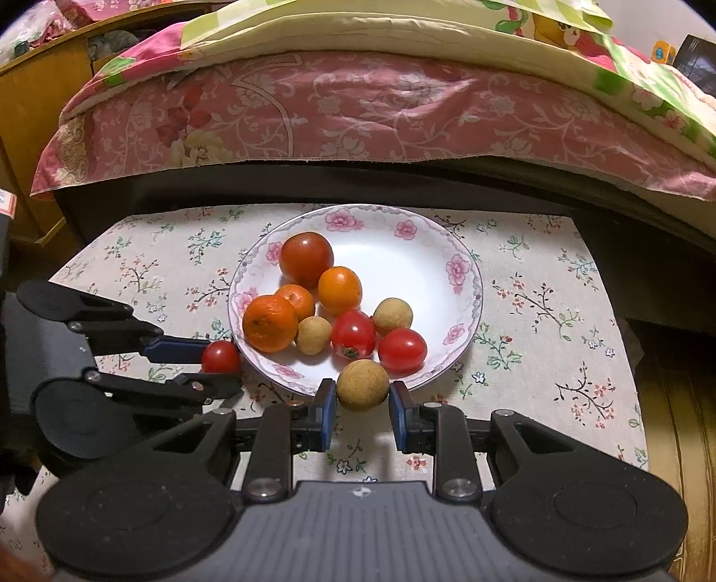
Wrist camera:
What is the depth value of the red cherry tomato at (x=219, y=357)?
Looks like 0.193 meters.
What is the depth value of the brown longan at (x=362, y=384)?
Looks like 0.139 meters.
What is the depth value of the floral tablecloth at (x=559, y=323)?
Looks like 0.234 meters.
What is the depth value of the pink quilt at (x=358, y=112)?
Looks like 0.261 meters.
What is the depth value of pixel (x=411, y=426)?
Looks like 0.100 meters.
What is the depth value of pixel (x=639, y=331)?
Looks like 0.472 meters.
